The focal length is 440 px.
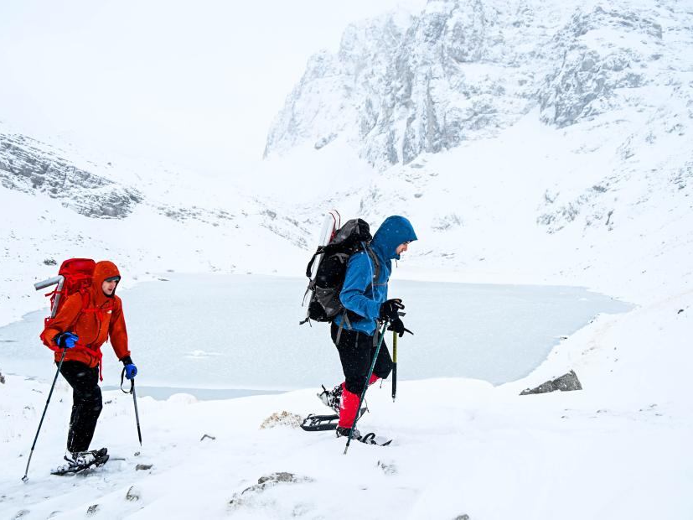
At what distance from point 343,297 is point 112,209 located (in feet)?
224

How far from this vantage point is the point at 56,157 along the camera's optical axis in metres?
66.8

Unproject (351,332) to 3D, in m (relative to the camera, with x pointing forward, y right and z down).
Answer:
(4.53, 0.05, 0.75)

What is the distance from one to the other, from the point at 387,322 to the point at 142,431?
3442mm

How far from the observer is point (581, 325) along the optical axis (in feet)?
63.6

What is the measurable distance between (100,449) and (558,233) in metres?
67.9

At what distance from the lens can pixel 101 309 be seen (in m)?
4.63

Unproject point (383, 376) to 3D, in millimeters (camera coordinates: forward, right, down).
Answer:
(5035, 421, 1327)

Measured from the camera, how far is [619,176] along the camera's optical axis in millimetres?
62319

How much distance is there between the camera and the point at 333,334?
15.3 feet

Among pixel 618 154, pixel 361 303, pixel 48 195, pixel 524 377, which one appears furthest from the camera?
pixel 618 154

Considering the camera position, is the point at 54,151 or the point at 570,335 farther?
the point at 54,151

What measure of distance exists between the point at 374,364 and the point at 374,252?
131 centimetres

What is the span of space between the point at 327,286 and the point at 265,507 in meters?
2.02

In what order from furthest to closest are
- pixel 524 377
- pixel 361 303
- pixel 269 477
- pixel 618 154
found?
1. pixel 618 154
2. pixel 524 377
3. pixel 361 303
4. pixel 269 477

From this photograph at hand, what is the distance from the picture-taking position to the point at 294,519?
9.25 feet

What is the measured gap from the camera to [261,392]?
36.3ft

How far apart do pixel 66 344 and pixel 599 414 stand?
5346 millimetres

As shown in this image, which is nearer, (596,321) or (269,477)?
(269,477)

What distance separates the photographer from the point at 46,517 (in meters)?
3.31

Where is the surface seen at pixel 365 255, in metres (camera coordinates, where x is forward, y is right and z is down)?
(4.33, 0.19, -0.04)

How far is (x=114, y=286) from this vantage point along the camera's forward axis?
4631 millimetres

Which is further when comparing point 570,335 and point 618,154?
point 618,154
